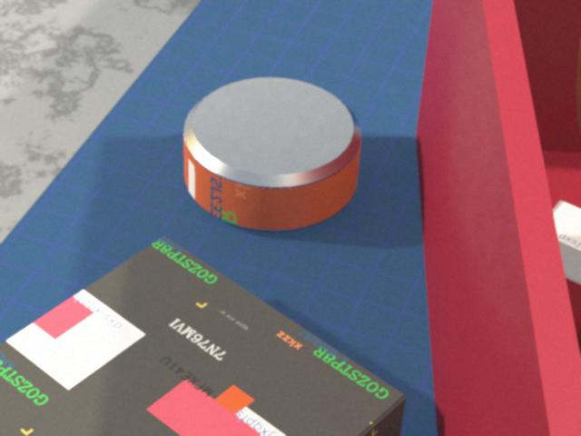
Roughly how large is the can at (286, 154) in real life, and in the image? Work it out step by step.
Real size ≈ 8.2 cm
Edges: (184, 154), (359, 154)
Size in pixels = 359 - 184 = 175 px
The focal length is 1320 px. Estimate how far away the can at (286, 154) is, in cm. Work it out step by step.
Depth = focal length * real size / size in pixels = 1320 * 8.2 / 175 = 61.9 cm
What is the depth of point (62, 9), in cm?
199.0
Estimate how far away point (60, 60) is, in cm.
188.8
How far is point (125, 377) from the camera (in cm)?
51.1
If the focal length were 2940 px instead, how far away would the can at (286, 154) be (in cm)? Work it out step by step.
Depth = focal length * real size / size in pixels = 2940 * 8.2 / 175 = 137.8 cm
